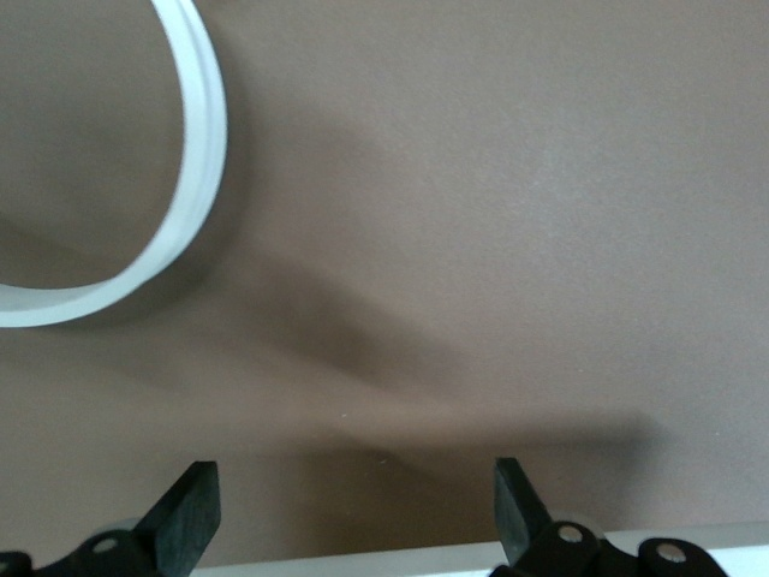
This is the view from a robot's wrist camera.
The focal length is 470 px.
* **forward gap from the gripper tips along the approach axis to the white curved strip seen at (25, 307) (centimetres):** 1.6
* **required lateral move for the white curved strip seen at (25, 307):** left
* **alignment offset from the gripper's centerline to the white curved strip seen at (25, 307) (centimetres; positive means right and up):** [-12.7, 5.6]
